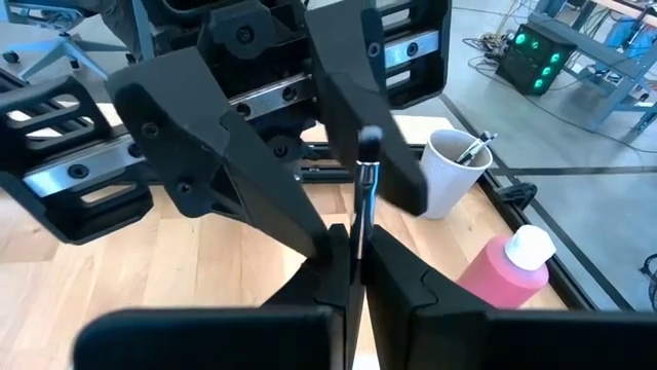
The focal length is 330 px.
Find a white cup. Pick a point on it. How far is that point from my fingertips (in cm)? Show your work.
Where the fingertips would meet: pixel (359, 239), depth ≈ 10.9 cm
White cup: pixel (453, 178), depth ≈ 41.4 cm
Forward = object depth - fingertip depth = 41.4 - 10.9 = 30.5 cm
Right of the fingertips ≈ 14.6 cm
Down from the fingertips ≈ -2.4 cm
Straight-line distance = √(forward² + right² + down²) = √(30.5² + 14.6² + (-2.4)²) = 33.9 cm
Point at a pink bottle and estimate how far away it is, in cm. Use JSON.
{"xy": [505, 275], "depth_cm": 25.2}
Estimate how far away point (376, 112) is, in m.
0.097
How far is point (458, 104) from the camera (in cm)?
265.3
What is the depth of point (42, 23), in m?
1.627
